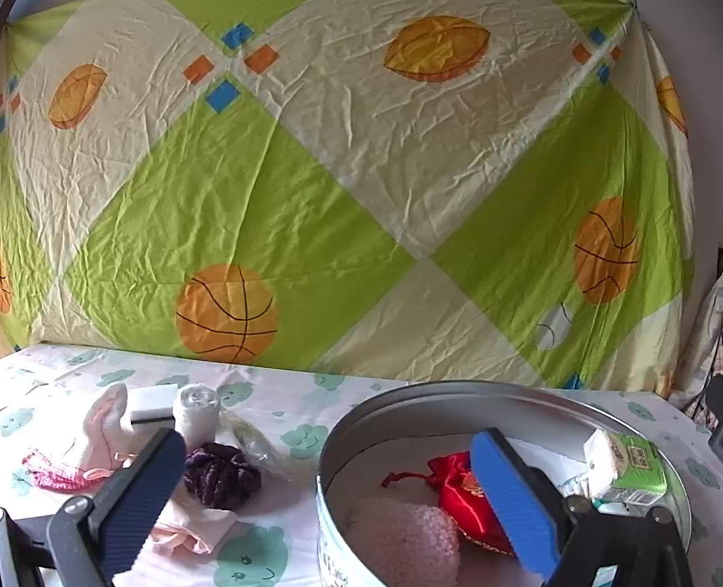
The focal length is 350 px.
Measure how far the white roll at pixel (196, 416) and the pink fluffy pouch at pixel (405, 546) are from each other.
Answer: 170 mm
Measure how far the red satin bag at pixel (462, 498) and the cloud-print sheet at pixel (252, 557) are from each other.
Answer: 136 mm
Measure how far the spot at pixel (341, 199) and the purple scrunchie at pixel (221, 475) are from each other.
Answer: 319 mm
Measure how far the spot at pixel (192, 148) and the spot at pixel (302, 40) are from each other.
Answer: 205 mm
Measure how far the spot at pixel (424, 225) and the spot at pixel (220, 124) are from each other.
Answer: 287 mm
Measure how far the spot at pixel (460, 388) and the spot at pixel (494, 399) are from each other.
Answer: 37 mm
